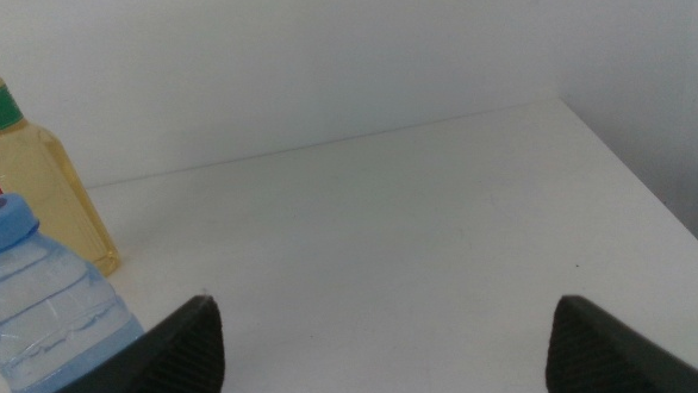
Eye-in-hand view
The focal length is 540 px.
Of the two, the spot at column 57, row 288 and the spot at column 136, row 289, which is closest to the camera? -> spot at column 57, row 288
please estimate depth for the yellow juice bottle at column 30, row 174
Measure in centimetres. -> 41.5
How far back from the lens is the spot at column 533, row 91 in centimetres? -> 62.1
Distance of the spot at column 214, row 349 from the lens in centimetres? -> 11.3
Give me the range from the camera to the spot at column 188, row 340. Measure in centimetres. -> 9.9
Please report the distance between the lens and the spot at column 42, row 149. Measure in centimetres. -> 42.4
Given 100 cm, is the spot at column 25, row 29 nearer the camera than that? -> yes
